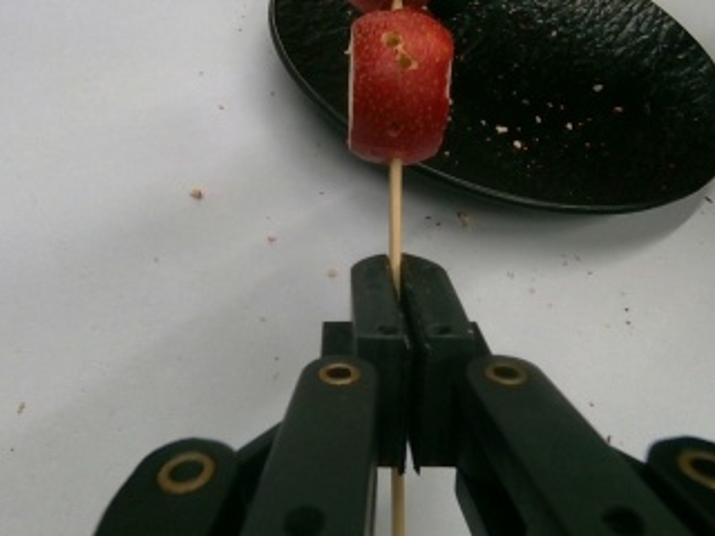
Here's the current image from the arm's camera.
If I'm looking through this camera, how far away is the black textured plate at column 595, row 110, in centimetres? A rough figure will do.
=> 22 cm
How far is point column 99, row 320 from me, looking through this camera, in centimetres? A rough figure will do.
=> 14 cm
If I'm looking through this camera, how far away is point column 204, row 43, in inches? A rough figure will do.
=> 9 in
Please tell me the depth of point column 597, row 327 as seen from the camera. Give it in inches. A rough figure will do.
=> 7 in
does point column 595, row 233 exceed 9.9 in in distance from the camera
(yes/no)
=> no
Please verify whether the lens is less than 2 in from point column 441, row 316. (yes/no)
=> no
